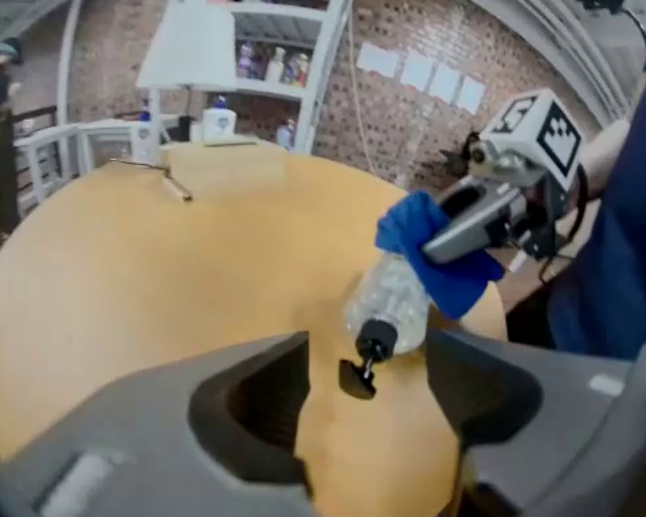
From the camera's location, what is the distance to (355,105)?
1.263 m

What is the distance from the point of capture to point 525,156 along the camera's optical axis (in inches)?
3.98

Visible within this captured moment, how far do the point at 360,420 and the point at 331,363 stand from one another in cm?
5.2

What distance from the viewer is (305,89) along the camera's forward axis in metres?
0.783

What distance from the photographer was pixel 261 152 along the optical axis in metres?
0.393

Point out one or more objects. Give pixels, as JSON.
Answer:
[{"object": "soap dispenser", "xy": [388, 296]}]

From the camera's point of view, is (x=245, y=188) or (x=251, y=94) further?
(x=251, y=94)

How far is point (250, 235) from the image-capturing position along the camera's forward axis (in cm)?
28.6

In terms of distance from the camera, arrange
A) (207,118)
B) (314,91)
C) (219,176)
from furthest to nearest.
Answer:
(314,91), (207,118), (219,176)

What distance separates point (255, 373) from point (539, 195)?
224 mm

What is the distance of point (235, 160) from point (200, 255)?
21.9cm

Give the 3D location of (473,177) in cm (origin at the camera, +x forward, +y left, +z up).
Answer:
(16.7, -15.9, 8.4)

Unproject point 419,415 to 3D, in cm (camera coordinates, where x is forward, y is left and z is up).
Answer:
(13.2, -7.1, -13.0)

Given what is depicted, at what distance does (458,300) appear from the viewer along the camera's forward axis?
153 mm

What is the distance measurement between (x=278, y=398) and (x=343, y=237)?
0.262 meters

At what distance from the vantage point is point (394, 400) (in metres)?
0.143

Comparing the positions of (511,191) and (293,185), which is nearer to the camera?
(511,191)

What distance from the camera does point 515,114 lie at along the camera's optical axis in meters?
0.102
